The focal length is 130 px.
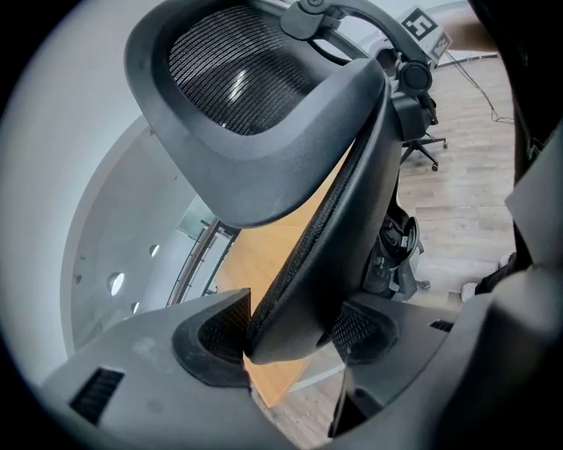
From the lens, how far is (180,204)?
4739mm

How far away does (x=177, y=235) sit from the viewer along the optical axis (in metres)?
4.98

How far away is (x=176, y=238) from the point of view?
4921 mm

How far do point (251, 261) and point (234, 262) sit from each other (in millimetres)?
273

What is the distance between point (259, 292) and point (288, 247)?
0.24 metres

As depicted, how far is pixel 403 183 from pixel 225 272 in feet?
5.94

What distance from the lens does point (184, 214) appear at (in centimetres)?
537.4

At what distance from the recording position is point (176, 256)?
4720mm

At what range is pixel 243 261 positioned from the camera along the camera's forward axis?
0.82m

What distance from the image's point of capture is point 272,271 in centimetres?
55.2

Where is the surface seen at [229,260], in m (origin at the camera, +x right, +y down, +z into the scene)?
(-0.450, 0.305, 1.039)

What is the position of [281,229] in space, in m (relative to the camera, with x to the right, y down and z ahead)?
(-0.007, 0.029, 0.666)

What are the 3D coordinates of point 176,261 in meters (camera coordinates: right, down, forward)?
(-4.564, 1.600, 4.665)

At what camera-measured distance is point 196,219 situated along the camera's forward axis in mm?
5529

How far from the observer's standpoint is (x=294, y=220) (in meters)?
0.63
